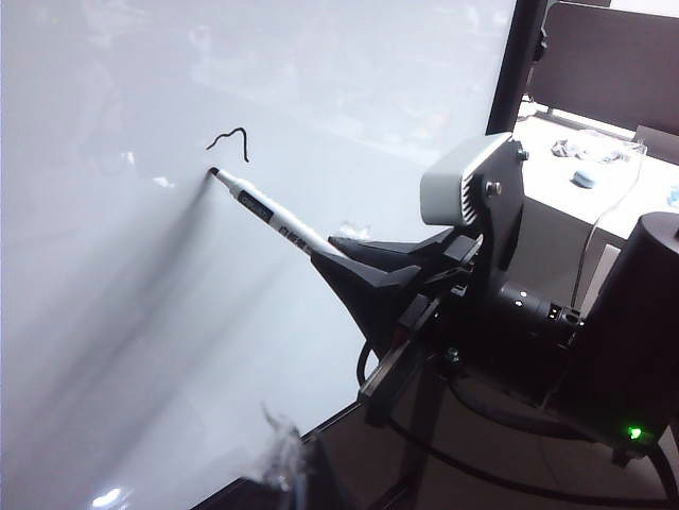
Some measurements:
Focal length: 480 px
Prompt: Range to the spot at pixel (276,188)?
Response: 14.9 inches

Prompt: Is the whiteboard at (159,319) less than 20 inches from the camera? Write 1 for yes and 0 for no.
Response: 1

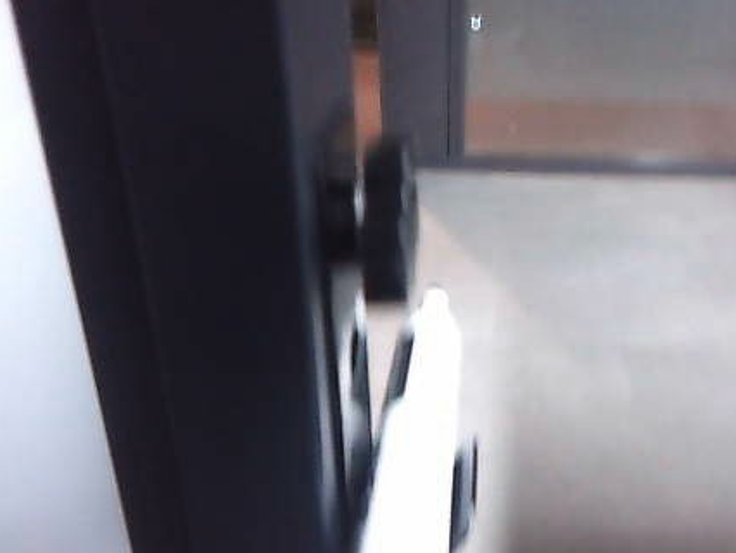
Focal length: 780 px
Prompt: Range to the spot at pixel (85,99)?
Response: 3.7 inches

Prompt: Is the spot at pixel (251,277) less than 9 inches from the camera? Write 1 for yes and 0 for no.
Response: 1

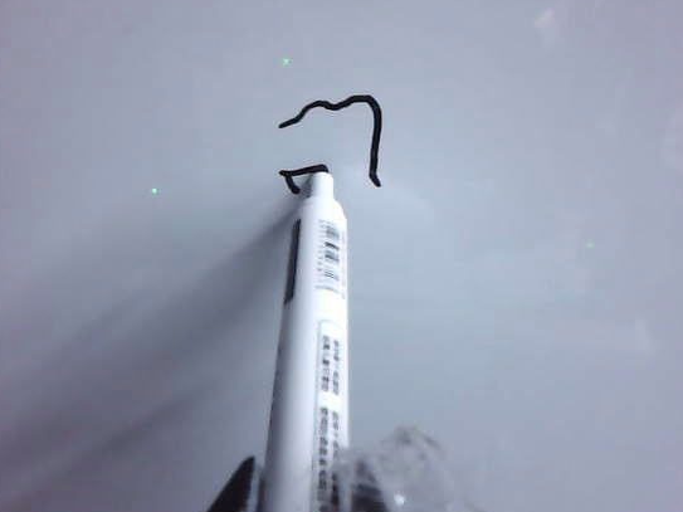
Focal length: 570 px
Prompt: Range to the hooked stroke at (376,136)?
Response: 6.5 inches

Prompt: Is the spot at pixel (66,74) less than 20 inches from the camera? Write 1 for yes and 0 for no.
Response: 1

